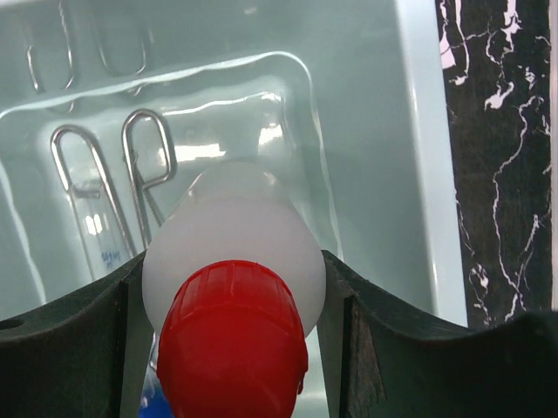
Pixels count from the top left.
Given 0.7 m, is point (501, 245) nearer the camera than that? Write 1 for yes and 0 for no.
1
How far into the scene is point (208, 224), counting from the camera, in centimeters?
Point (208, 224) sits about 10 cm away.
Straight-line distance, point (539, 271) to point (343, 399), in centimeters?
My estimate is 26 cm.
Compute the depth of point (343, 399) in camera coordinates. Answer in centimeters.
I'd say 11 cm.
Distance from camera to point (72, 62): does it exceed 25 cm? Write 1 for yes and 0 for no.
0
